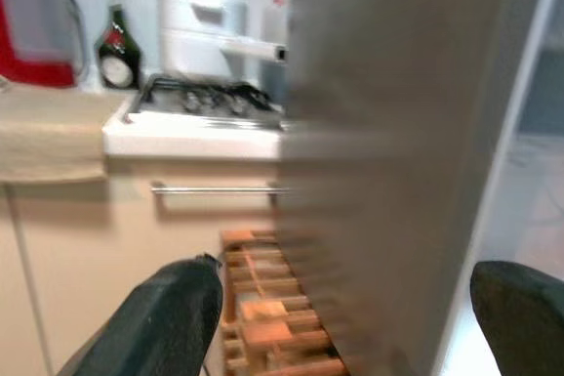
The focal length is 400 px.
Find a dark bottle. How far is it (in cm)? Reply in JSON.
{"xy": [118, 50], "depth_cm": 87.2}
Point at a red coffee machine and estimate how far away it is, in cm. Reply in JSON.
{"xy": [37, 52], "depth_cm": 78.8}
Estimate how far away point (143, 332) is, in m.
0.063
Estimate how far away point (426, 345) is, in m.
0.288
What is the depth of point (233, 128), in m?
0.610
